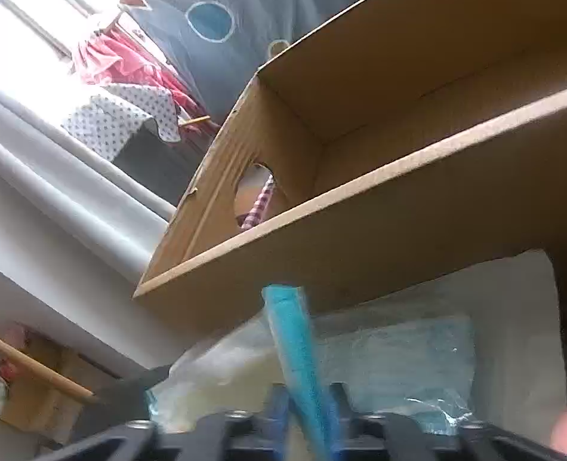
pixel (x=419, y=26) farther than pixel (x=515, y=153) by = 8.5 inches.
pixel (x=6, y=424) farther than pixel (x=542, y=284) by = 35.1 inches.
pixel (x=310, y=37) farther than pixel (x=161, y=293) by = 5.5 inches.
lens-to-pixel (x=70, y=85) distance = 76.1 inches.
